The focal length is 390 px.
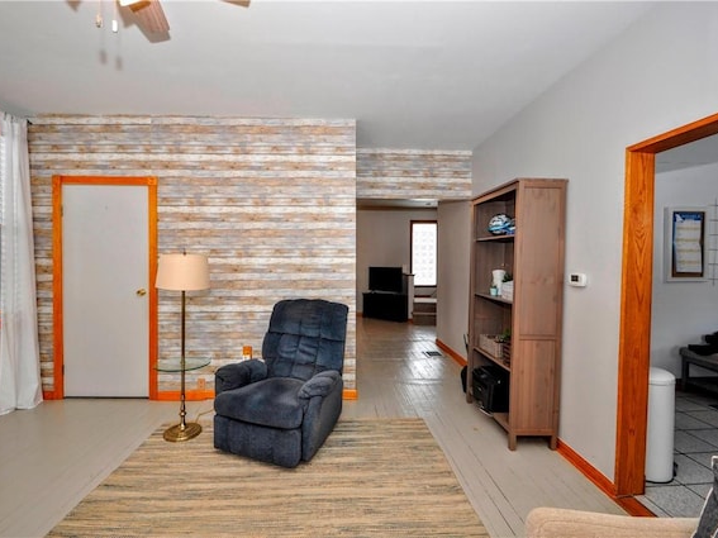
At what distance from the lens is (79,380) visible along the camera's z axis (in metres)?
3.76

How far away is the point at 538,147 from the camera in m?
3.32

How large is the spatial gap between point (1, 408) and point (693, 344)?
681 centimetres

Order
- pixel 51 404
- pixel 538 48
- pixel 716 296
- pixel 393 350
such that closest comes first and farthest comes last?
pixel 538 48, pixel 51 404, pixel 716 296, pixel 393 350

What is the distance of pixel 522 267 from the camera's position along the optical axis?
286 centimetres

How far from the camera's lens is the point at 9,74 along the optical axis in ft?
9.49

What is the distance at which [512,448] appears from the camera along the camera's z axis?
2.90 m

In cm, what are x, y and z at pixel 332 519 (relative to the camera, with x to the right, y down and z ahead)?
(-14, 135, 211)

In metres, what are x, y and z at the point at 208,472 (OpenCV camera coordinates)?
(-0.98, 1.32, 2.53)

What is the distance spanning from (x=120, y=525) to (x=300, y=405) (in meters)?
1.12

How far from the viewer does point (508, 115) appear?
3.78 meters

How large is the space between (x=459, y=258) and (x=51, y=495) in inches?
186

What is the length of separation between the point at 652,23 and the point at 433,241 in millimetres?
7621

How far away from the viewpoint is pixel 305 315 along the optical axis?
3.38m

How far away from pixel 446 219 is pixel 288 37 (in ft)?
13.2

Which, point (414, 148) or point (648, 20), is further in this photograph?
point (414, 148)

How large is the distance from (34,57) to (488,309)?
414 cm

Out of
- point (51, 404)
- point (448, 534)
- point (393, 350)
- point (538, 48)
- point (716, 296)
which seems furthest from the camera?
point (393, 350)

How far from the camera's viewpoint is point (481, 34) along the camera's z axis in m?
2.38

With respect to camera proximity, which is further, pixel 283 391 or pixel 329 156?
pixel 329 156

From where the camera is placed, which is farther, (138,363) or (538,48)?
(138,363)

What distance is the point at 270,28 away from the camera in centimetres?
233

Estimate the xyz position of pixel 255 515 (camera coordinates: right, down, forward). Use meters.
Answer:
(-0.57, 1.35, 2.13)
